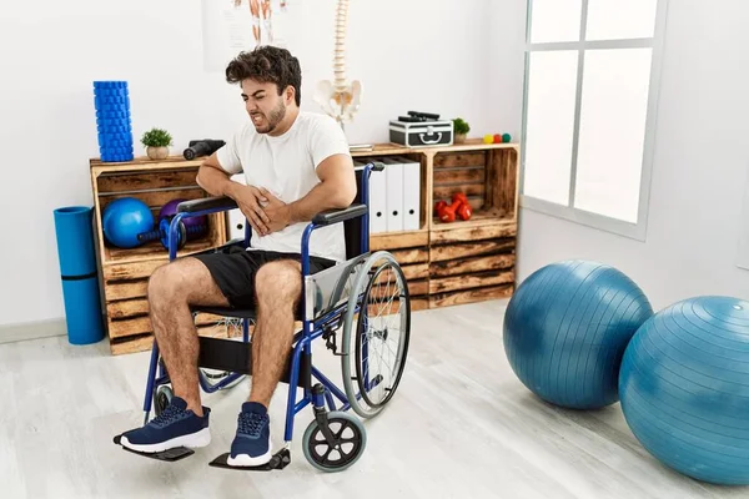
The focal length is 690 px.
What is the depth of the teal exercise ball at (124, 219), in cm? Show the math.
Edge pixels: (101, 222), (154, 222)
Physical span ≈ 22.1 cm
Span in the image = 154 − 101 = 53 px
Distance = focal length × physical span / span in the image = 690 × 22.1 / 53 = 287.7 cm
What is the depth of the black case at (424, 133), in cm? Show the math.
Edge pixels: (388, 133), (453, 134)
Physical span ≈ 31.3 cm
Span in the image = √((453 − 388)² + (134 − 133)²) = 65 px
Distance = focal length × physical span / span in the image = 690 × 31.3 / 65 = 332.3 cm
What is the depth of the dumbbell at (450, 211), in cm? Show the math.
Edge pixels: (436, 213), (458, 213)
Physical span ≈ 11.2 cm
Span in the image = 458 − 436 = 22 px
Distance = focal length × physical span / span in the image = 690 × 11.2 / 22 = 351.3 cm
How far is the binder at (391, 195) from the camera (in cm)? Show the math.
Edge pixels: (392, 160), (393, 231)
Physical span ≈ 34.1 cm
Span in the image = √((393 − 392)² + (231 − 160)²) = 71 px
Distance = focal length × physical span / span in the image = 690 × 34.1 / 71 = 331.4 cm
